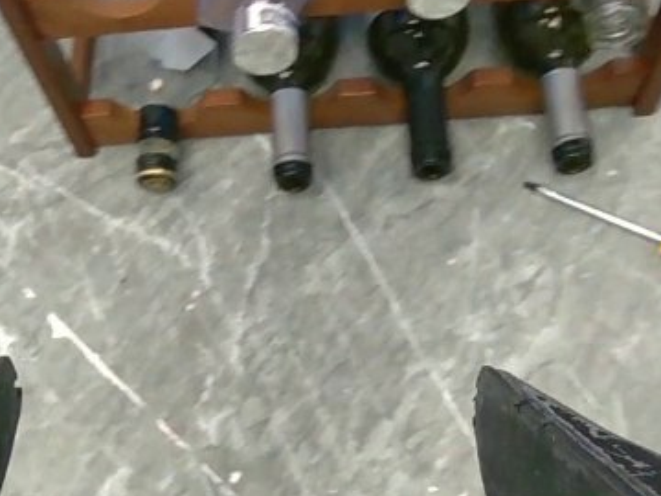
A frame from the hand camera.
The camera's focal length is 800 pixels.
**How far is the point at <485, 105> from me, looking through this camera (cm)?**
roughly 59.0 centimetres

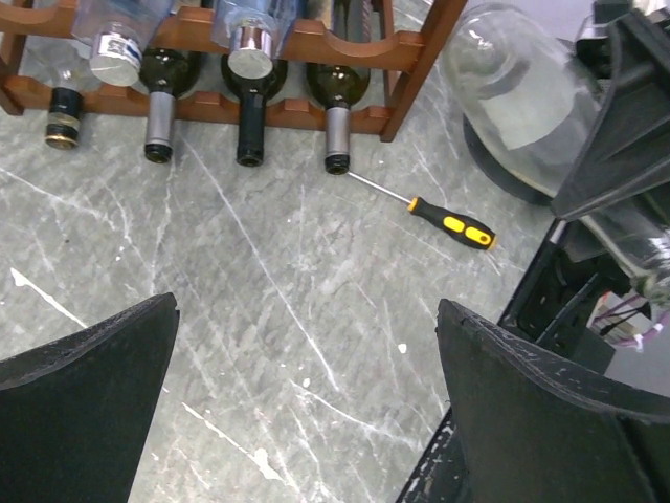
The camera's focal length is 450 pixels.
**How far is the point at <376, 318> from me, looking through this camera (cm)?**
roughly 48.0 centimetres

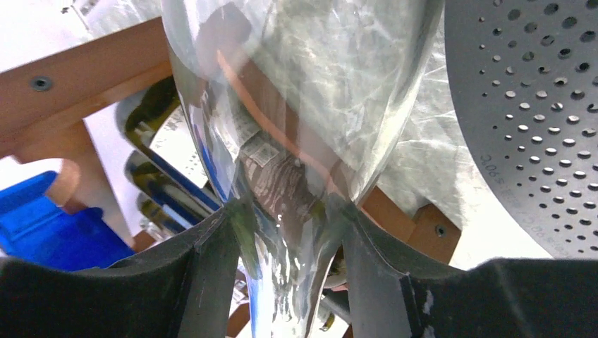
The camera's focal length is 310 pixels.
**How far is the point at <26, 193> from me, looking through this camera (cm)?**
roughly 24.1 centimetres

